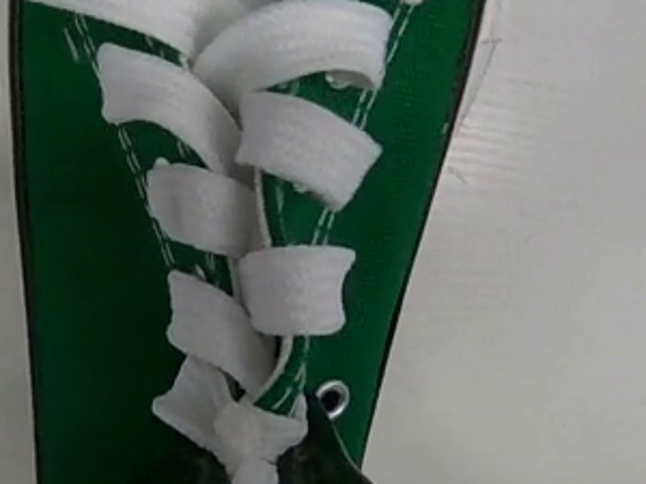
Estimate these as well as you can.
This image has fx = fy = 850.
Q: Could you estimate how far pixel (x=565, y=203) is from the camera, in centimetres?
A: 24.9 centimetres.
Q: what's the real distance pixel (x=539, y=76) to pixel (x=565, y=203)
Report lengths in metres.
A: 0.037 metres.
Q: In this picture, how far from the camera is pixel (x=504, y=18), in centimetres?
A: 23.4 centimetres.
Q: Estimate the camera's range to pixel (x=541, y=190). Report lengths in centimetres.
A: 24.6 centimetres.
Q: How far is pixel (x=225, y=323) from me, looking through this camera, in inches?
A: 5.0 inches.
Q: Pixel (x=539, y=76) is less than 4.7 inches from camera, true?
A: No.
